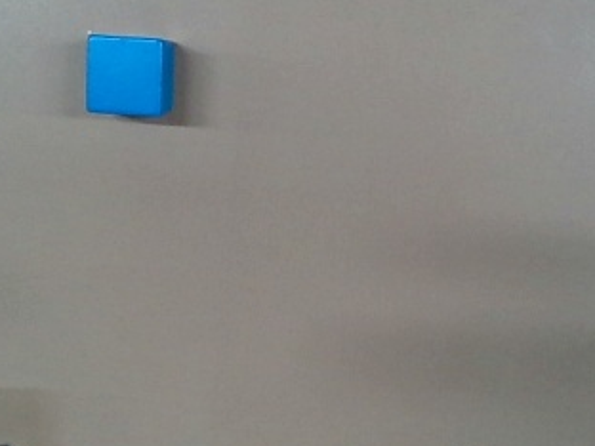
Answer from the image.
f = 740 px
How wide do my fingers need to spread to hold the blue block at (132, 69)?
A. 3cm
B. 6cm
B.
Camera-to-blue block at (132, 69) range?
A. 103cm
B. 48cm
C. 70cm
B.
